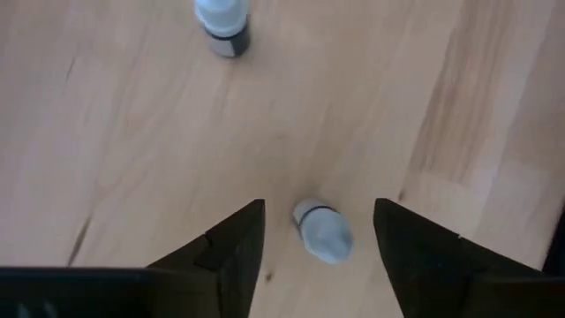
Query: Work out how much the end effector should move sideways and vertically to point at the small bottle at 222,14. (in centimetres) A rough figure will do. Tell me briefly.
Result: Correction is 3 centimetres left and 7 centimetres up.
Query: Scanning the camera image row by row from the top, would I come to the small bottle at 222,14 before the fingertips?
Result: Yes.
